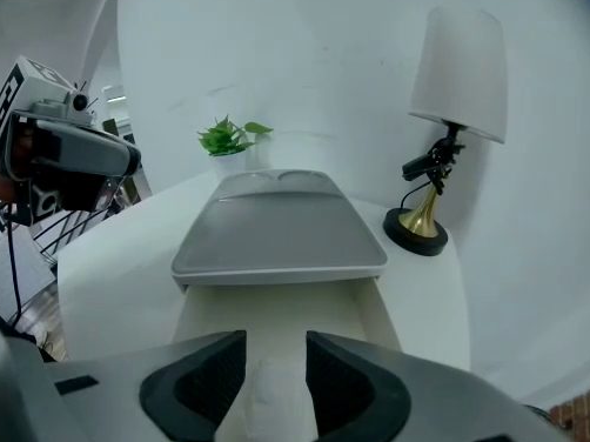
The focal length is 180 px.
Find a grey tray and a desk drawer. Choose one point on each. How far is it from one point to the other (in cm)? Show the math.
Grey tray: pixel (280, 240), depth ≈ 17.2 cm
Desk drawer: pixel (280, 313), depth ≈ 20.8 cm
Offset across the image ≈ 8.8 cm
Depth offset = 20.8 - 17.2 = 3.6 cm
Total distance = √(offset across the image² + depth offset²) = √(8.8² + 3.6²) = 9.5 cm
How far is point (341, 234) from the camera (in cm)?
17.9
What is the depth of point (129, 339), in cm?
17.8
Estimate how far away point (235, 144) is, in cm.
42.9
